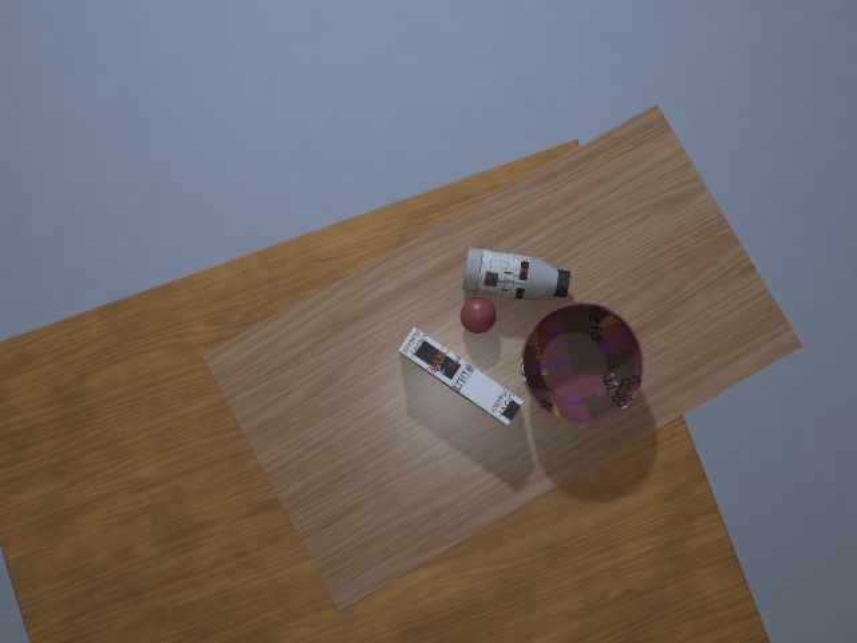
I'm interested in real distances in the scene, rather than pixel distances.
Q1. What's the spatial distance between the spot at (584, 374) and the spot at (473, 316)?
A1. roughly 0.14 metres

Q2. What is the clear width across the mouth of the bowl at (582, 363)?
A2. roughly 0.12 metres

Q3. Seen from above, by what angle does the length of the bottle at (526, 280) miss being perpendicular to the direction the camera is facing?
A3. roughly 9°

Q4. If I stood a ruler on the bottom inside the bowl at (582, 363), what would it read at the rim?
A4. roughly 0.06 metres

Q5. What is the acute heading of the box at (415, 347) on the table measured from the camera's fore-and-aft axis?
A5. roughly 55°

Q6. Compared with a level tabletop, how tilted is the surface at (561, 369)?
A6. roughly 0°

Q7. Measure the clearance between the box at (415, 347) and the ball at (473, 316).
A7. roughly 0.03 metres

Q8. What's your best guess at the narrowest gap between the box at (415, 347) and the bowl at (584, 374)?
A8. roughly 0.01 metres

